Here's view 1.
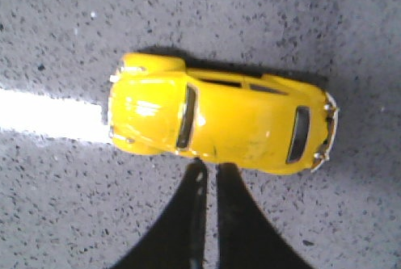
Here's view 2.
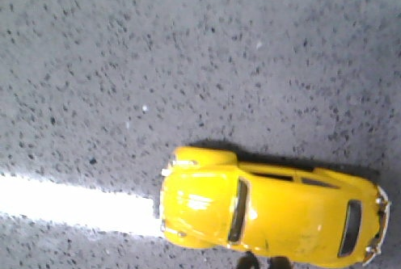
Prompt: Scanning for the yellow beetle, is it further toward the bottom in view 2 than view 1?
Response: yes

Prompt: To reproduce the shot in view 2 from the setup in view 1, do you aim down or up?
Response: up

